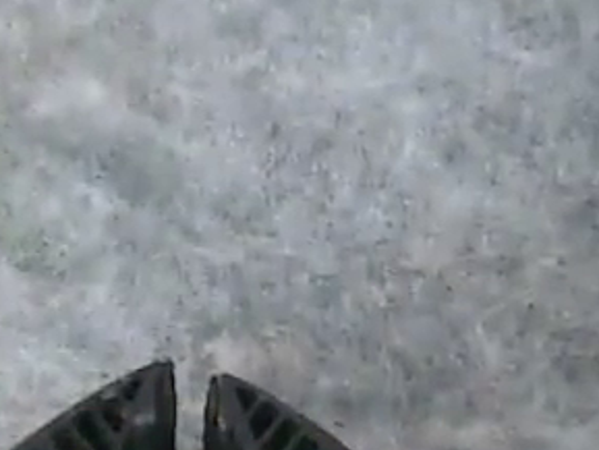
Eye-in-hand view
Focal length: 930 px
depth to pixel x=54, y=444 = 108 mm
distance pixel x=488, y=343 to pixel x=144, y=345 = 52 mm
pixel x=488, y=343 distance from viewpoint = 143 mm
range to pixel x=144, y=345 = 137 mm
